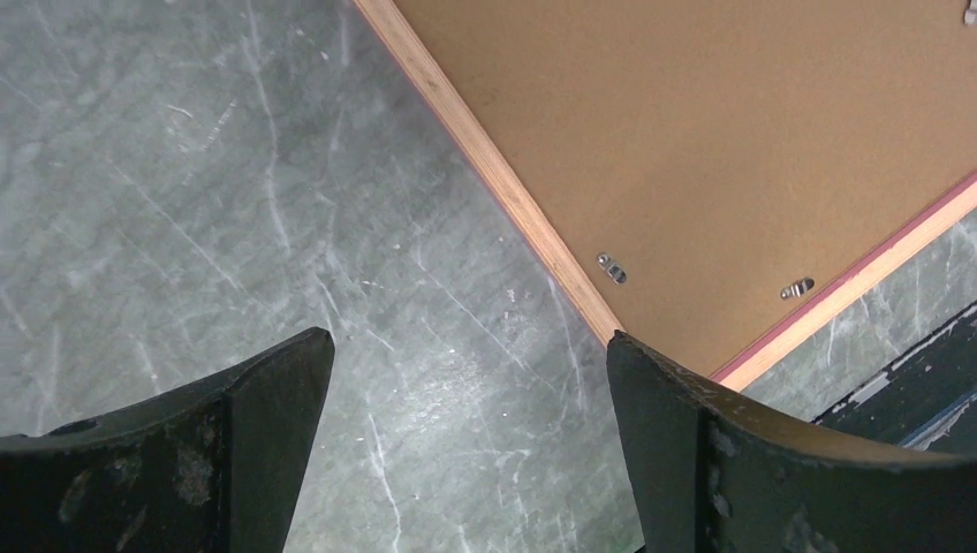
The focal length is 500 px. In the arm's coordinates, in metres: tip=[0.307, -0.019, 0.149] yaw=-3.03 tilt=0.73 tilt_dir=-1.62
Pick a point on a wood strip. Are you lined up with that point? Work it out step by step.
Wood strip: pixel (839, 294)
Going straight down, the gripper lands at: (441, 269)
Offset right in the image: about 0.255 m
Offset up in the image: about -0.016 m
Image right, in the arm's axes = (cos(yaw), sin(yaw)) = (cos(-3.03), sin(-3.03)) = (-0.994, -0.111)
Image up, in the arm's axes = (-sin(yaw), cos(yaw)) = (0.111, -0.994)
Move = offset right * image right + offset up * image up = 0.255 * (-0.994, -0.111) + (-0.016) * (0.111, -0.994) = (-0.255, -0.012) m
Target = tip + move = (0.307, -0.019) + (-0.255, -0.012) = (0.052, -0.031) m
Distance to move = sqrt((-0.255)^2 + (-0.012)^2) = 0.255 m
Lined up (within 0.02 m)? 0.255 >= 0.02, so no
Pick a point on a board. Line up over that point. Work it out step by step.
Board: pixel (727, 141)
Going straight down, the gripper lands at: (441, 269)
Offset right in the image: about 0.172 m
Offset up in the image: about 0.076 m
Image right, in the arm's axes = (cos(yaw), sin(yaw)) = (cos(-3.03), sin(-3.03)) = (-0.994, -0.111)
Image up, in the arm's axes = (-sin(yaw), cos(yaw)) = (0.111, -0.994)
Move = offset right * image right + offset up * image up = 0.172 * (-0.994, -0.111) + 0.076 * (0.111, -0.994) = (-0.163, -0.095) m
Target = tip + move = (0.307, -0.019) + (-0.163, -0.095) = (0.144, -0.114) m
Distance to move = sqrt((-0.163)^2 + (-0.095)^2) = 0.189 m
Lined up to begin with (within 0.02 m)? 0.189 >= 0.02, so no
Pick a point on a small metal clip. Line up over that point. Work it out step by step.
Small metal clip: pixel (605, 262)
Going straight down, the gripper lands at: (441, 269)
Offset right in the image: about 0.097 m
Offset up in the image: about 0.004 m
Image right, in the arm's axes = (cos(yaw), sin(yaw)) = (cos(-3.03), sin(-3.03)) = (-0.994, -0.111)
Image up, in the arm's axes = (-sin(yaw), cos(yaw)) = (0.111, -0.994)
Move = offset right * image right + offset up * image up = 0.097 * (-0.994, -0.111) + 0.004 * (0.111, -0.994) = (-0.096, -0.015) m
Target = tip + move = (0.307, -0.019) + (-0.096, -0.015) = (0.211, -0.034) m
Distance to move = sqrt((-0.096)^2 + (-0.015)^2) = 0.097 m
Lined up to begin with (within 0.02 m)? 0.097 >= 0.02, so no
